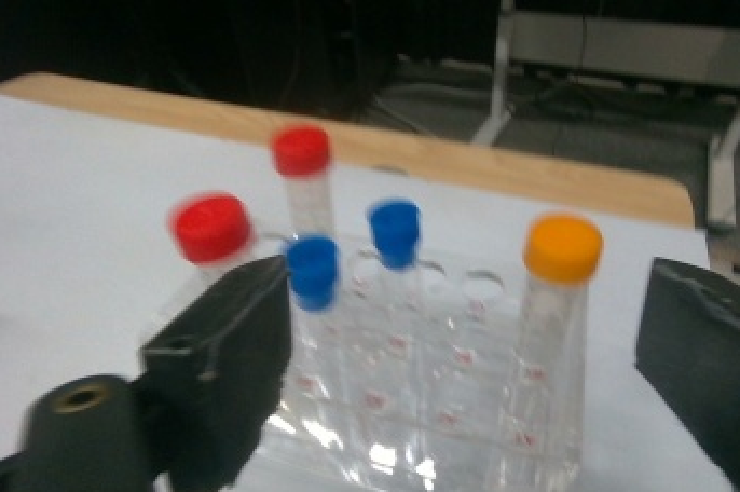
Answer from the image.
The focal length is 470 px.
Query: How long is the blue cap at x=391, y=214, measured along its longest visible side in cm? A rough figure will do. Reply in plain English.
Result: The true length of the blue cap at x=391, y=214, not its pixel size, is 2 cm.
